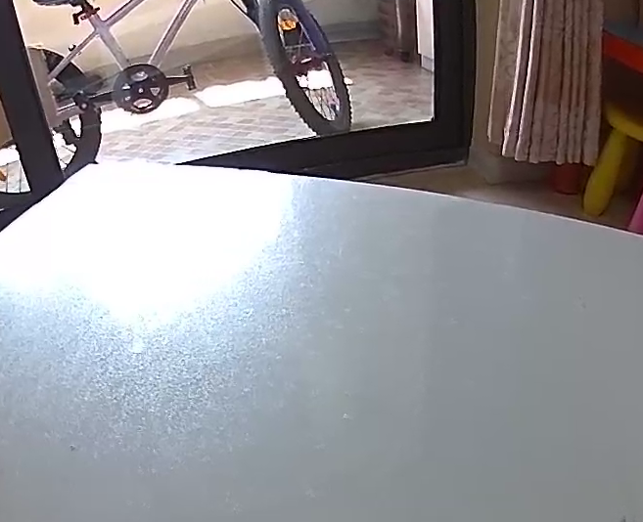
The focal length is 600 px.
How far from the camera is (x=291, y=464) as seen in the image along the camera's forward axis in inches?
12.86

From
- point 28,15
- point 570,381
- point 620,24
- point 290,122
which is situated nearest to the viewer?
point 570,381

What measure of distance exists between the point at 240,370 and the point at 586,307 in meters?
0.265

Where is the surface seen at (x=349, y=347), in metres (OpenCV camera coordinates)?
(0.019, 0.059, 0.408)

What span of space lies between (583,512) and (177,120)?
6.964 feet

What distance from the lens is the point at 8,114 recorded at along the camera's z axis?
50.21 inches

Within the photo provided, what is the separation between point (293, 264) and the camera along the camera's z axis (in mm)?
499

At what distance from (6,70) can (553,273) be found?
1.257 meters

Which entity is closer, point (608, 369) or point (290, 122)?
point (608, 369)

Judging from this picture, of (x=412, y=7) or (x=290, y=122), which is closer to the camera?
(x=290, y=122)

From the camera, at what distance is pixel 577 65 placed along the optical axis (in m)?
1.270

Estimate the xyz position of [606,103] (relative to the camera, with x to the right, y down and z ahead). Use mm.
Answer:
(685, -416, 1322)

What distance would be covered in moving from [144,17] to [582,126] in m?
1.181

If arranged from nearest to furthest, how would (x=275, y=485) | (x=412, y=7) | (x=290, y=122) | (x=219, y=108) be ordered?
(x=275, y=485), (x=290, y=122), (x=219, y=108), (x=412, y=7)

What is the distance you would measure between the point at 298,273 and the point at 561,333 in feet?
0.689

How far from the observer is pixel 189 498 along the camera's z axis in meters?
0.309

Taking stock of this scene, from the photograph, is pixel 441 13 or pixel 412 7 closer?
pixel 441 13

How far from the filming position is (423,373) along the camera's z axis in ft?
1.257

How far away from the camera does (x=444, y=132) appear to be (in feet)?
5.429

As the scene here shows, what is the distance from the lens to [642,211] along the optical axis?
118.7cm

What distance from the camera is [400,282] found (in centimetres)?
46.7

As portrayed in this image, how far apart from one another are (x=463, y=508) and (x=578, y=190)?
4.608 feet

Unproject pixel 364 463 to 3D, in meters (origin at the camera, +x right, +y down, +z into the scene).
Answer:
(0.025, 0.113, 0.324)
